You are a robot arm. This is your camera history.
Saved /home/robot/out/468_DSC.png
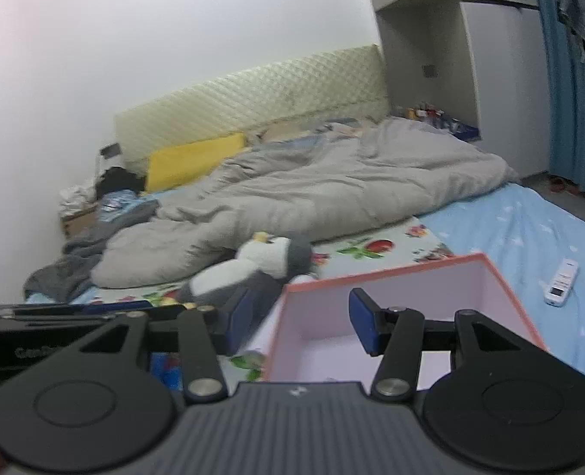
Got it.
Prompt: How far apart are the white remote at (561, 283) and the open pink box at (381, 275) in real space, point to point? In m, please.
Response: around 0.35 m

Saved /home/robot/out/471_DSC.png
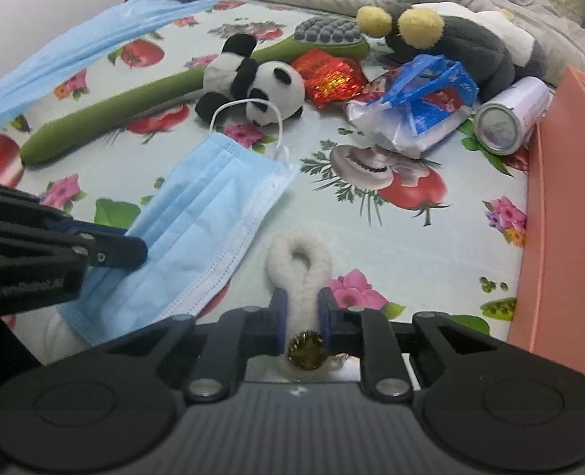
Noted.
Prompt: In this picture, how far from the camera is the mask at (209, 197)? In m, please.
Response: around 0.21 m

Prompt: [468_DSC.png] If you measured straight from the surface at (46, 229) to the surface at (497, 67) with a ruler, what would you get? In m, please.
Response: around 2.95 m

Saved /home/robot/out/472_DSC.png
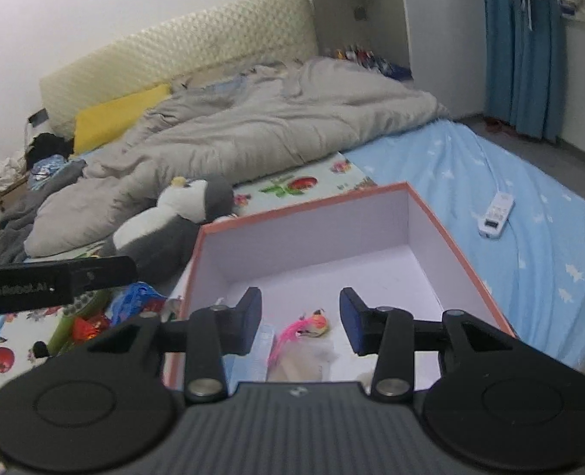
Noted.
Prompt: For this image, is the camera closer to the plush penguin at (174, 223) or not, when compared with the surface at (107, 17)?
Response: yes

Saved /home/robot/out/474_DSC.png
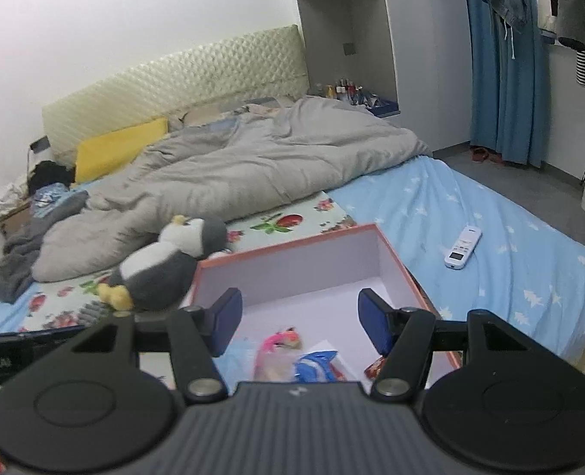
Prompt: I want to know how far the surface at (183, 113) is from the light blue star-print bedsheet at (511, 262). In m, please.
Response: around 1.93 m

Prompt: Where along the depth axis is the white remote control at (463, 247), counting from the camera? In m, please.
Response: around 0.57 m

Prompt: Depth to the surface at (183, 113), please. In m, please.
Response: around 1.84 m

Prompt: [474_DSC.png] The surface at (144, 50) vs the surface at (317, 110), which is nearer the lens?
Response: the surface at (317, 110)

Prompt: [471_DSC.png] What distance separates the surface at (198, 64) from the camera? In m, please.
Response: around 0.36 m

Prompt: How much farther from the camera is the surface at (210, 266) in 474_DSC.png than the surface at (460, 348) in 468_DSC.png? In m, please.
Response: 0.46 m

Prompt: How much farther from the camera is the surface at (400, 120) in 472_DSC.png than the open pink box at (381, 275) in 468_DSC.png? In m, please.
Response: 0.36 m

